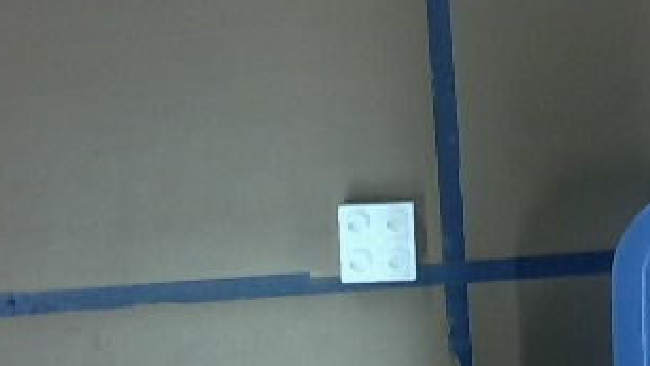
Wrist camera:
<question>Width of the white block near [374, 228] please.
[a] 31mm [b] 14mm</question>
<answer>[a]</answer>
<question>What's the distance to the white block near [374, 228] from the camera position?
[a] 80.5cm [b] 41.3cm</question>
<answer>[b]</answer>
